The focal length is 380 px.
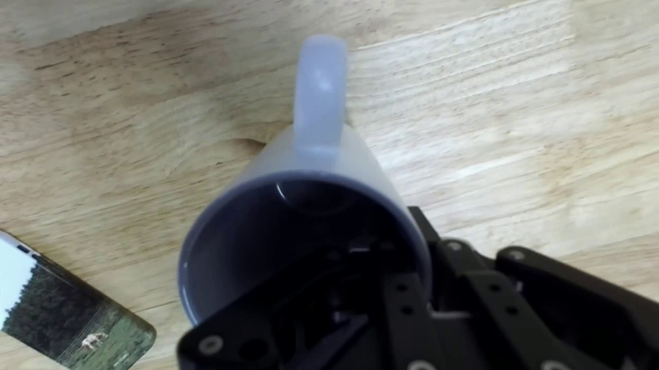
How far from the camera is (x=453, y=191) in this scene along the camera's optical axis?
0.953ft

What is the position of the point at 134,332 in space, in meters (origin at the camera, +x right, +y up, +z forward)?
(-0.161, -0.120, 0.309)

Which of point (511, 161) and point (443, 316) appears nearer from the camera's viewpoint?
point (443, 316)

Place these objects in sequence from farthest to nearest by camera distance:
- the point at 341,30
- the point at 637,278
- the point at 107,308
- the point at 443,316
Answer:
1. the point at 637,278
2. the point at 107,308
3. the point at 341,30
4. the point at 443,316

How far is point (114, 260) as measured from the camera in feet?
0.962

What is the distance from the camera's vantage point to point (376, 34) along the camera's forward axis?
0.807 ft

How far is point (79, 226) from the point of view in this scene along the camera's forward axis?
0.922 ft

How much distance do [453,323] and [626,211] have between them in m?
0.300

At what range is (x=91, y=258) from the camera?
0.291 meters

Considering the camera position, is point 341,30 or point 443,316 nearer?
point 443,316

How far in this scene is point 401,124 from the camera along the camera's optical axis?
269mm

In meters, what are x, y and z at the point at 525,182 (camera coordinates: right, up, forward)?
(0.150, 0.003, 0.292)

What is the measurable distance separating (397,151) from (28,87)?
0.819 feet

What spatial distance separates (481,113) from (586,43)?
8.1cm

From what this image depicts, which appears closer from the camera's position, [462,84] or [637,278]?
[462,84]

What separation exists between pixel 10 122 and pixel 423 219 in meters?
0.276

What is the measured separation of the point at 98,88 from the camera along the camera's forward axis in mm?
248

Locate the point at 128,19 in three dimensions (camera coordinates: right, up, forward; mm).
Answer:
(-126, 104, 234)

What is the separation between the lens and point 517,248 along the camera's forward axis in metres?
0.124

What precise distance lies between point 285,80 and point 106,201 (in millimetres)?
158

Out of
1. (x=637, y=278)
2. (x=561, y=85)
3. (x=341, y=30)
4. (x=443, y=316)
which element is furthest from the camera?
(x=637, y=278)

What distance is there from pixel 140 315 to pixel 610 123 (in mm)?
396

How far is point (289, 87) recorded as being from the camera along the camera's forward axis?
0.254 meters
